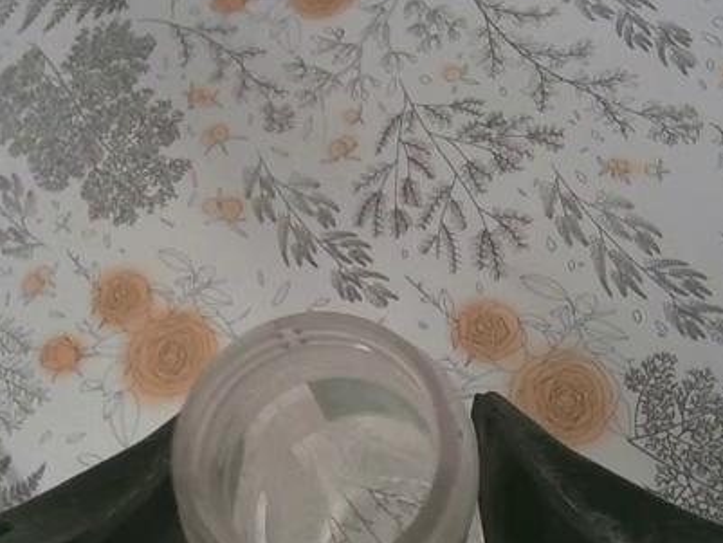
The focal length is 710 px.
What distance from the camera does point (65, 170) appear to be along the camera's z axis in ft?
1.260

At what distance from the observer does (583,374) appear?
0.284 meters

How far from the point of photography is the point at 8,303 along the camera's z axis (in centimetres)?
35.3

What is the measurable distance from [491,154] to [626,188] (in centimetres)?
6.3

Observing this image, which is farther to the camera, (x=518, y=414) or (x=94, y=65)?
(x=94, y=65)

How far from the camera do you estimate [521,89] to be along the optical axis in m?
0.351

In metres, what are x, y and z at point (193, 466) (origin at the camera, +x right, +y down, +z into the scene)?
(-0.026, 0.030, 0.107)

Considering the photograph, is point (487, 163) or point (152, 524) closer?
point (152, 524)

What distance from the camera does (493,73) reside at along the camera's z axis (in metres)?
0.359

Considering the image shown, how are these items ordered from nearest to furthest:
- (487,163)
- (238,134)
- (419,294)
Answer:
1. (419,294)
2. (487,163)
3. (238,134)

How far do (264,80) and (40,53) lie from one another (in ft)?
0.485

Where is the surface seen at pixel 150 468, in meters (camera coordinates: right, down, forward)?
(-0.029, 0.027, 0.097)

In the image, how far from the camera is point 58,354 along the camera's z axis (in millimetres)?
334

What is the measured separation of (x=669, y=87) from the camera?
33.6 centimetres

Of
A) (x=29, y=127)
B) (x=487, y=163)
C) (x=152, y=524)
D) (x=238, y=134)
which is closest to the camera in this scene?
(x=152, y=524)

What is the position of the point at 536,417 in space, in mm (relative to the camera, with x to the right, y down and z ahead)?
(70, 58, 280)

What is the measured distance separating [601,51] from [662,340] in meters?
0.152

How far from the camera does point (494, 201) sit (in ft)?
1.072

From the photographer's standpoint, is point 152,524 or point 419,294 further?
point 419,294

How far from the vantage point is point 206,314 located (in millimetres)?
328

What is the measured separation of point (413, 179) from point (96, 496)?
27.0 centimetres

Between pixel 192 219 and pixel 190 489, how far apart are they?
26.3 centimetres

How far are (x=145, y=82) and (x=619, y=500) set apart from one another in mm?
375
